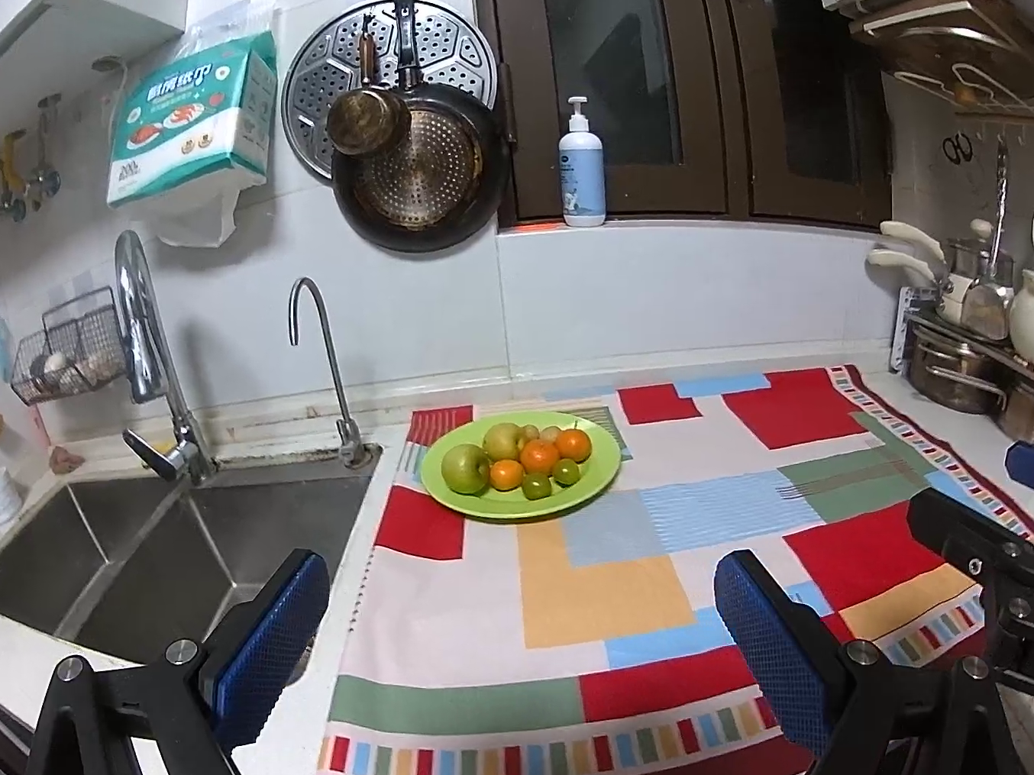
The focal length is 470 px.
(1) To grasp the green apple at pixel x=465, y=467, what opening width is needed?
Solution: 1.9 in
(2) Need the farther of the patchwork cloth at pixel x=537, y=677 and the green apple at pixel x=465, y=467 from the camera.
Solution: the green apple
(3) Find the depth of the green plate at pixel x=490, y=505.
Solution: 17.8 in
